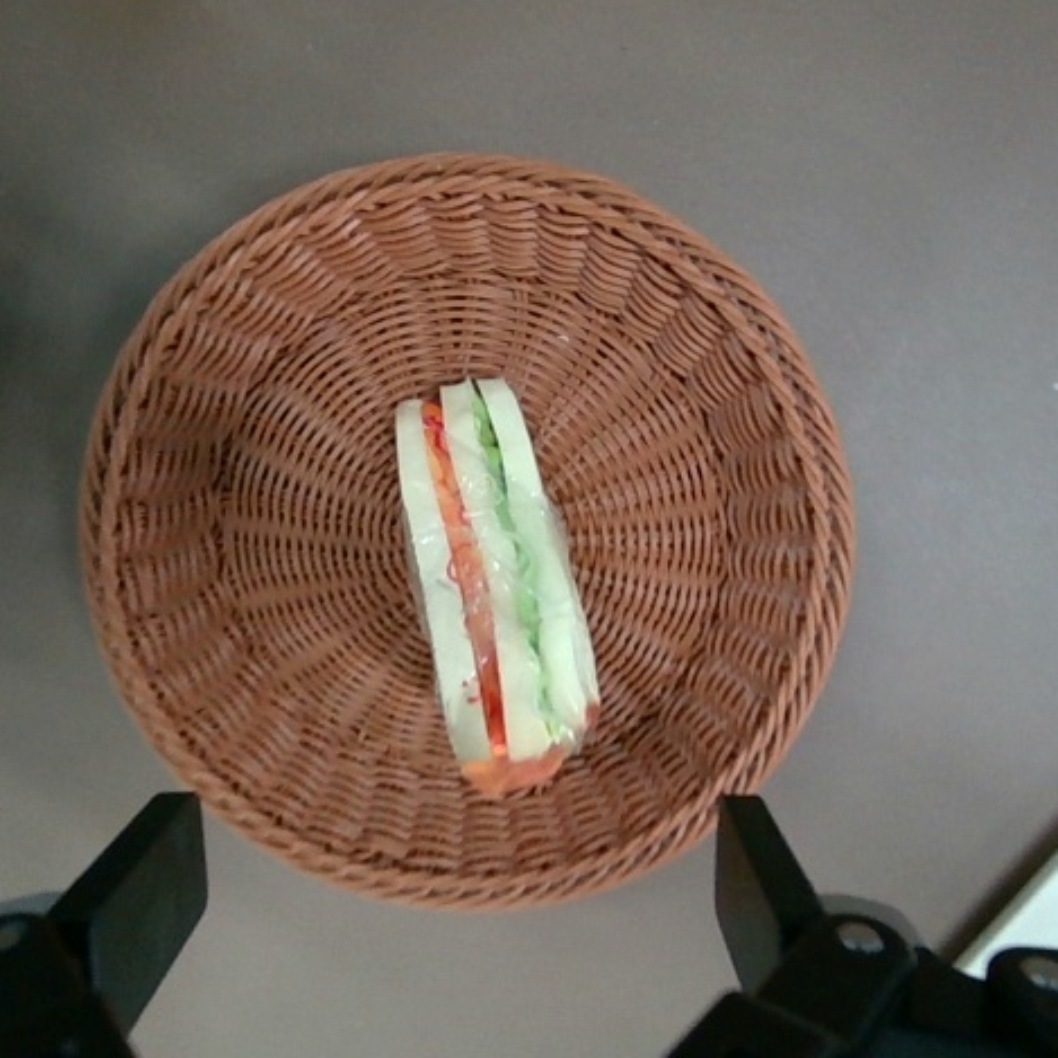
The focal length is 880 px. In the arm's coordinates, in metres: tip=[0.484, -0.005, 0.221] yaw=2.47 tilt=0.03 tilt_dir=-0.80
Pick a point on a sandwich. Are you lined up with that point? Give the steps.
Sandwich: at (504, 612)
Where the gripper would land: (502, 634)
Error right in the picture ≈ 0.000 m
Error up in the picture ≈ 0.005 m
Picture right, in the arm's axes = (cos(yaw), sin(yaw)) = (cos(2.47), sin(2.47)) = (-0.783, 0.622)
Picture up, in the arm's axes = (-sin(yaw), cos(yaw)) = (-0.622, -0.783)
Move = error right × picture right + error up × picture up = 0.000 × (-0.783, 0.622) + 0.005 × (-0.622, -0.783) = (-0.003, -0.004) m
New position = tip + move = (0.484, -0.005) + (-0.003, -0.004) = (0.481, -0.009) m
Length of the move = √((-0.003)² + (-0.004)²) = 0.005 m
Lined up (within 0.02 m)? 0.005 < 0.02, so yes
